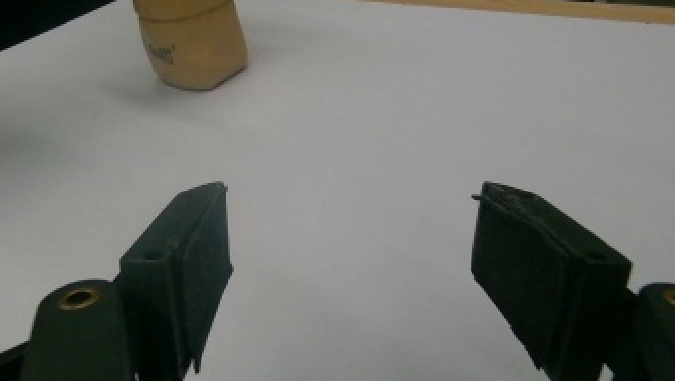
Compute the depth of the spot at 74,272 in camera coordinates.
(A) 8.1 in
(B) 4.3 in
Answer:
(A) 8.1 in
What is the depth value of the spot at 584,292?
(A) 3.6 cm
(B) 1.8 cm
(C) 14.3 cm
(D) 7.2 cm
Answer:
(D) 7.2 cm
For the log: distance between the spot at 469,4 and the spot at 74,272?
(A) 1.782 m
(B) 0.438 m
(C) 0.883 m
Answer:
(B) 0.438 m
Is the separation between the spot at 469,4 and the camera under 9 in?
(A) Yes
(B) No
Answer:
(B) No
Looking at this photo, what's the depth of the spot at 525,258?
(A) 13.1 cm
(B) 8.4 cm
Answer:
(B) 8.4 cm
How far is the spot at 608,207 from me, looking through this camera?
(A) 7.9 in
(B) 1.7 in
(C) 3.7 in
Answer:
(A) 7.9 in
